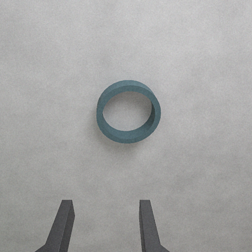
Estimate how far from the lens the point at 234,50 is. Give it in cm. Tell me briefly. Depth: 28.7 centimeters.
what is distance of the point at 40,216 to the camera
Give it in cm. Tell me briefly. About 41.2 centimeters.
Is the point at 127,188 nearer the camera than the point at 65,47 is? (Y/N) N
